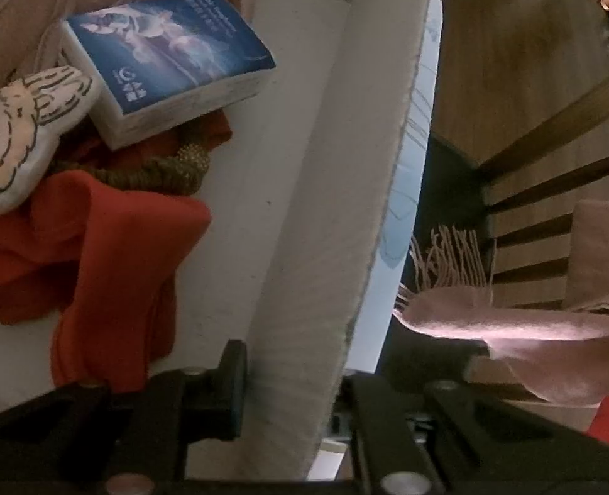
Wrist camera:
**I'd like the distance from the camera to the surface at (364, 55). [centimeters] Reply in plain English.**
In camera coordinates, the surface at (364, 55) has a depth of 17.3 cm.

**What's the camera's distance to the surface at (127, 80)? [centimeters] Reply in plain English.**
Relative to the camera, the surface at (127, 80) sits at a depth of 14.1 cm.

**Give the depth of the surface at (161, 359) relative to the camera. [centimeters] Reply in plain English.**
The camera sees the surface at (161, 359) at a depth of 18.1 cm.

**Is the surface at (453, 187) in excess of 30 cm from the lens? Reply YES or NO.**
YES

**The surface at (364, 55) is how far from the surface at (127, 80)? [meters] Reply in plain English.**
The distance separating the surface at (127, 80) and the surface at (364, 55) is roughly 0.091 m.

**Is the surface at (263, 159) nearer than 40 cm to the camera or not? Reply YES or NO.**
YES

